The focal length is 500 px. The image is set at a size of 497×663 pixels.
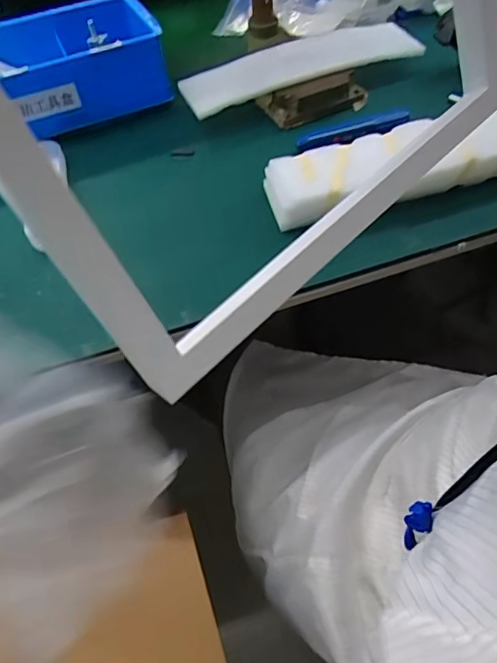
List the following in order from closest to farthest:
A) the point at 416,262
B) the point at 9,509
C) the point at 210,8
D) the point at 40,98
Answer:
the point at 9,509 → the point at 416,262 → the point at 40,98 → the point at 210,8

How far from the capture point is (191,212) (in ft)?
2.117

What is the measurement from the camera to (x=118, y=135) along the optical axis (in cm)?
65.5

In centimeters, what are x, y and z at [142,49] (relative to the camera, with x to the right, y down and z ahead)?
(-13.2, -35.1, 62.6)

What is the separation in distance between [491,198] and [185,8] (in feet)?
2.039

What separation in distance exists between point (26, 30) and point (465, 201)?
61.5 cm

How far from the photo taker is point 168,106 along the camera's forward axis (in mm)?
676

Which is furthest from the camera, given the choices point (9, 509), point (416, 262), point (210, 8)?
point (210, 8)

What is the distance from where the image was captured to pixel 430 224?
1.735 ft

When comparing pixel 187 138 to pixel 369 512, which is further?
pixel 187 138

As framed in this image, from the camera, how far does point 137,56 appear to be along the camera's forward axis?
24.74 inches

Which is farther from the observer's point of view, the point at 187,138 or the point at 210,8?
the point at 210,8

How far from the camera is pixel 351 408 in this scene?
579 millimetres

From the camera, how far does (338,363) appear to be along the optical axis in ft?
2.185

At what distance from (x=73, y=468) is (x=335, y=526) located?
28.7cm

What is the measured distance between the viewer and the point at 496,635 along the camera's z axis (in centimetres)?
18.6

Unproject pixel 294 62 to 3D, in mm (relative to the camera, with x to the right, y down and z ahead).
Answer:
(58, -340, 636)

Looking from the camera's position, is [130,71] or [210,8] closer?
[130,71]

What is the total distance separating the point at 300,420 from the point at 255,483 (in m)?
0.089

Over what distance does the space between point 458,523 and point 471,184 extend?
42.5cm

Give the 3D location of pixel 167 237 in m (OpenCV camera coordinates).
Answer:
(-0.105, -0.122, 0.649)

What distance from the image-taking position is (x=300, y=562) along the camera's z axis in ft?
1.615

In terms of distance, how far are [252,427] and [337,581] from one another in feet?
0.694
